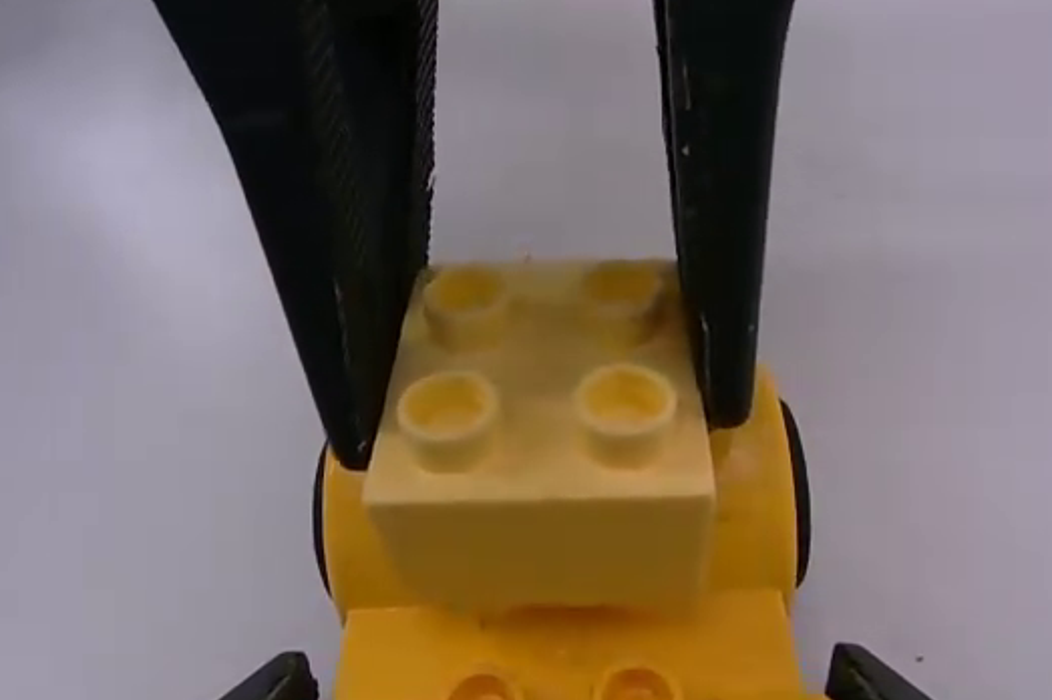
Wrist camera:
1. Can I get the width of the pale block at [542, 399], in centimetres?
3.3 cm
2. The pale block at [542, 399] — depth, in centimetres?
8.2 cm
